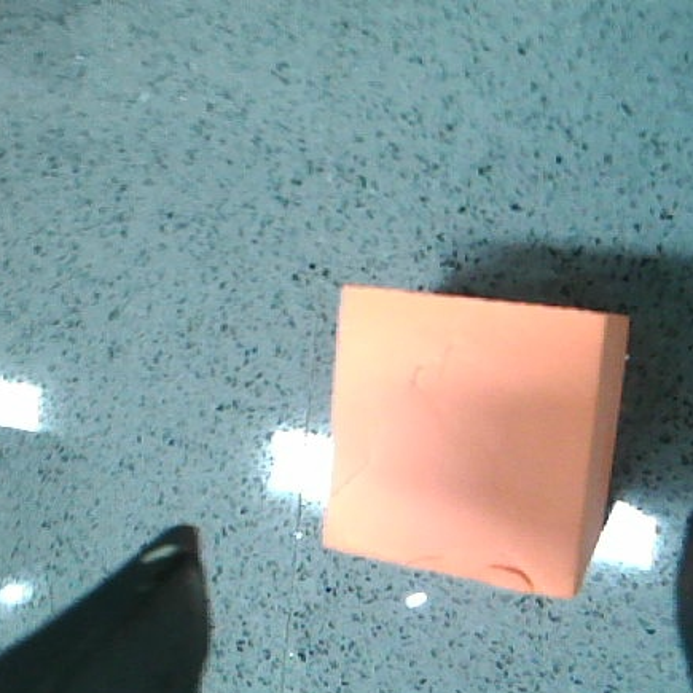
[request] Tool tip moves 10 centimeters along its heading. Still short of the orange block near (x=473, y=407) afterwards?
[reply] No.
